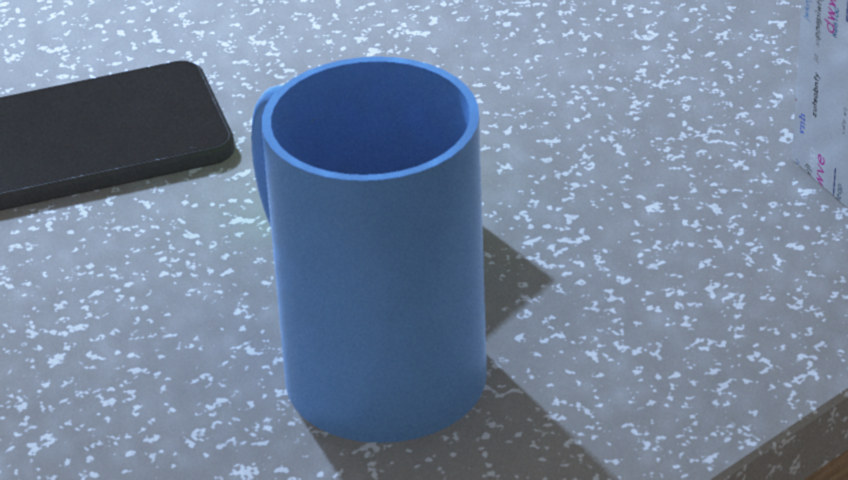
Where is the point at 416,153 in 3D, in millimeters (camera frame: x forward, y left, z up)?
(883, 3, 30)

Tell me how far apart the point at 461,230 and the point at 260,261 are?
14.3 cm

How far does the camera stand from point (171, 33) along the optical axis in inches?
42.94

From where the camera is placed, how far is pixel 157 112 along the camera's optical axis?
3.375ft

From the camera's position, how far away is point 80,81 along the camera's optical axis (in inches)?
41.29

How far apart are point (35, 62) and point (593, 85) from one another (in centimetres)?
23.6

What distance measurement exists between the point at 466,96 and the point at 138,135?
0.214 metres

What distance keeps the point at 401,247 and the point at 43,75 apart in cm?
29.4

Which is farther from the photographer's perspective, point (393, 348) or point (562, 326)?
point (562, 326)

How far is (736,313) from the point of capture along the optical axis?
3.038ft

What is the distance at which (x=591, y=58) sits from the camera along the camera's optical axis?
1.063 m

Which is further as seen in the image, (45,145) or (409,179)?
(45,145)

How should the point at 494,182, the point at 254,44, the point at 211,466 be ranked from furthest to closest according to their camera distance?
the point at 254,44 → the point at 494,182 → the point at 211,466

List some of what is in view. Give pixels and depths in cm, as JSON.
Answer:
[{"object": "mug", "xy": [376, 244], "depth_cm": 82.5}]

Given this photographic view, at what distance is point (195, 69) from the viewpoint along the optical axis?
105.3 cm

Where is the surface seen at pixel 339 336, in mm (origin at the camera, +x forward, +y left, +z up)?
(852, 28, -32)

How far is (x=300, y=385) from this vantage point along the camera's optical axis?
2.888 feet

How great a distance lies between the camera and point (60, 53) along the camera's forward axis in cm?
108.1
